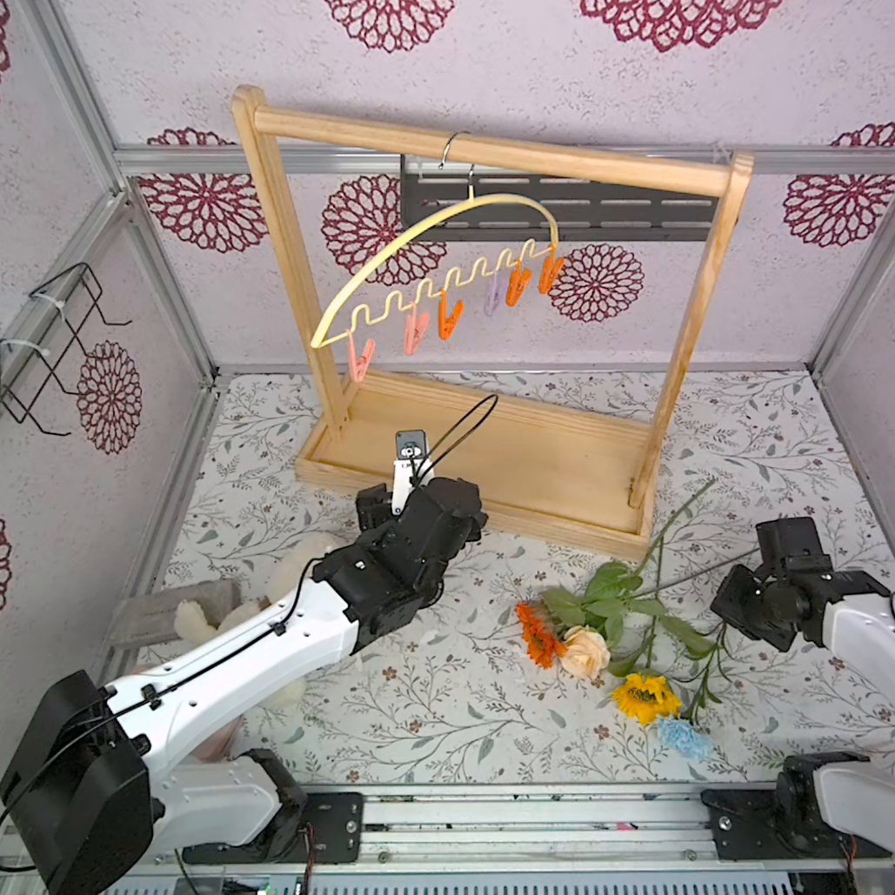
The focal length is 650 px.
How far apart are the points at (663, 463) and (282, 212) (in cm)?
71.5
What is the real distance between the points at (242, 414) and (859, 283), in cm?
110.9
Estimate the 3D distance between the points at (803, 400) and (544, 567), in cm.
60.2
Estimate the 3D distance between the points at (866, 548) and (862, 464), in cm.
22.4
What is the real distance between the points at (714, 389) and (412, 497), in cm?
81.0
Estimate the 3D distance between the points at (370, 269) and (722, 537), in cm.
68.1
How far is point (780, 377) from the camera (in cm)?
123.7
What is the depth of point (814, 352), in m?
1.254
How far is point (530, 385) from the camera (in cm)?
121.8
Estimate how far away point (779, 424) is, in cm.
116.2
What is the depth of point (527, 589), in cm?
95.4
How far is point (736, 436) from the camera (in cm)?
114.5
